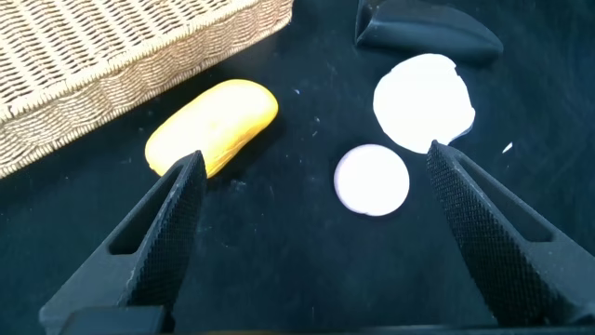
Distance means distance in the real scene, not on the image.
How far off is the spot at pixel (x=177, y=182) from the spot at pixel (x=216, y=49)? 8.8 inches
Is the spot at pixel (x=500, y=305) less than 7.1 inches out from the lens? yes
Give me the range from the camera to the spot at pixel (x=479, y=82). 14.9 inches
what depth is the spot at pixel (x=216, y=49) at 11.3 inches
